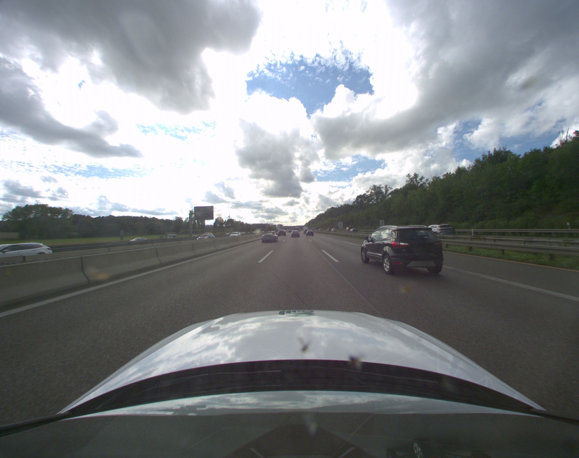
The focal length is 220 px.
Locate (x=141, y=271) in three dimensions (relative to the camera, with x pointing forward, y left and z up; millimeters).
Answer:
(8556, 6008, -1689)

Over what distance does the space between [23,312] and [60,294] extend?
4.27 feet

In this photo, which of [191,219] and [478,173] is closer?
[478,173]

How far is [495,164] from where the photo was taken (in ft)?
108

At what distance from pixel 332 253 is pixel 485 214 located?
29.1 metres

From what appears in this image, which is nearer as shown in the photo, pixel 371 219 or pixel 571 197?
pixel 571 197

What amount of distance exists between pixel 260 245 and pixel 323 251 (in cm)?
904

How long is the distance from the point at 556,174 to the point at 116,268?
36.6m

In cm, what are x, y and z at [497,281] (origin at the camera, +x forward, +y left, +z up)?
(607, -572, -148)

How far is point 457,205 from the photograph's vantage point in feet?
135

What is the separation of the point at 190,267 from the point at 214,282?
3327 millimetres

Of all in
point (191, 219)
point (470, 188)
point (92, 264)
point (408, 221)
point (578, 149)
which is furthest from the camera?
point (191, 219)

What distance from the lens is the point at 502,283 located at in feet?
19.0

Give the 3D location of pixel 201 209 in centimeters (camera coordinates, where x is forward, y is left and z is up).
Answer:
(5554, 2371, 449)

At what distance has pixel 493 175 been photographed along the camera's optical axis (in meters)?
31.2

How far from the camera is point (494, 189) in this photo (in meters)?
30.3

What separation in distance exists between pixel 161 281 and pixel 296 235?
36.6m

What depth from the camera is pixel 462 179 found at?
36399 mm

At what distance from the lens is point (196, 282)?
254 inches

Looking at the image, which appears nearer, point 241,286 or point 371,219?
point 241,286

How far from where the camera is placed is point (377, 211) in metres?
69.8

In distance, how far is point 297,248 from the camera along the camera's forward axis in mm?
17600

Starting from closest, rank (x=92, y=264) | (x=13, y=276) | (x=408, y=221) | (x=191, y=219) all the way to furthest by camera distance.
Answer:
(x=13, y=276), (x=92, y=264), (x=408, y=221), (x=191, y=219)
